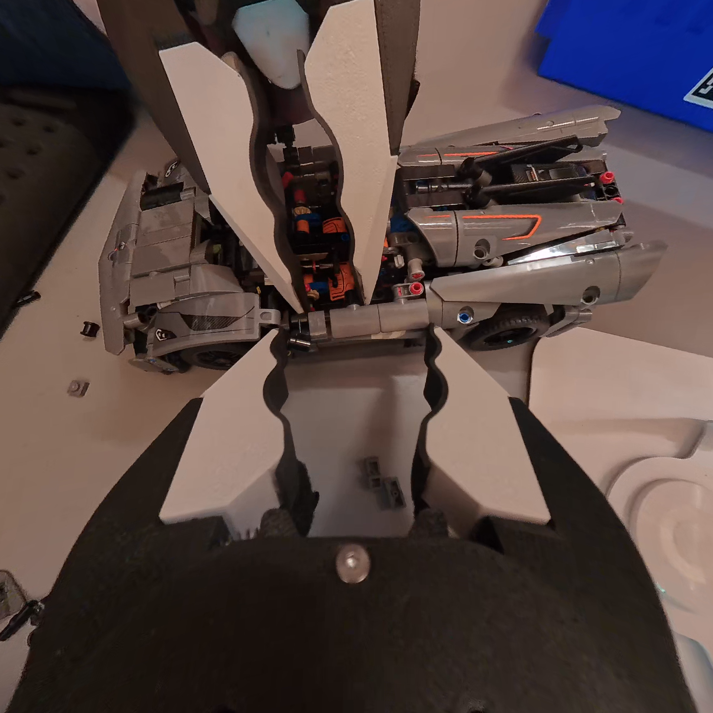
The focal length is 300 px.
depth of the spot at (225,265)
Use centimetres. About 15.4 centimetres.
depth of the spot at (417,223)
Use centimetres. About 13.9 centimetres.
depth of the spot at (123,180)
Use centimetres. About 22.3 centimetres.
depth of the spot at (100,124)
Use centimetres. About 22.0 centimetres.
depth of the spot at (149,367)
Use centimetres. About 16.6 centimetres.
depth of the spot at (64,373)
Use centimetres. About 18.1 centimetres.
